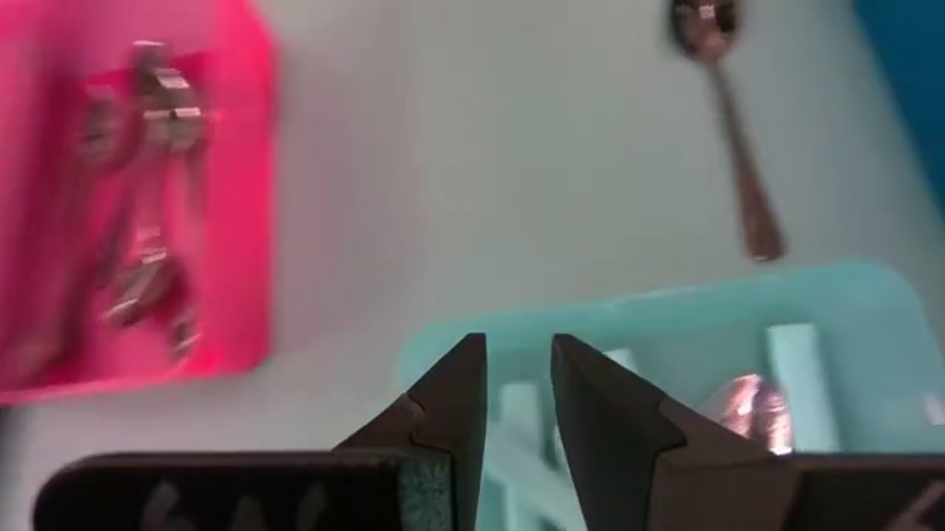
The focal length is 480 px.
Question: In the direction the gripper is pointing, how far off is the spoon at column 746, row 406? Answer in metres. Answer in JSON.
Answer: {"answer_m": 0.089}

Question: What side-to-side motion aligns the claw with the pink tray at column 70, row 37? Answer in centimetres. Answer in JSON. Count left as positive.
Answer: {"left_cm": 28.7}

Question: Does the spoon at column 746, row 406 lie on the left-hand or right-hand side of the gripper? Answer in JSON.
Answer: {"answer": "right"}

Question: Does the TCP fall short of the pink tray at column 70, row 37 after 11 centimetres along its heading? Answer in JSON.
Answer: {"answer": true}

